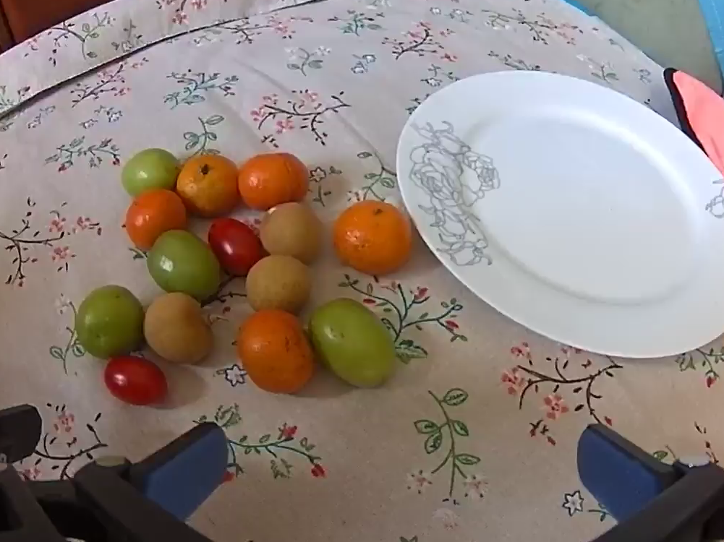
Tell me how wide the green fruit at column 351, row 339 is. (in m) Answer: Something like 0.026 m.
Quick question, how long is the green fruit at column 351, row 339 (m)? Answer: I'd guess 0.038 m.
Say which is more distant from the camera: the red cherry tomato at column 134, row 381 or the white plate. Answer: The white plate sits farther back.
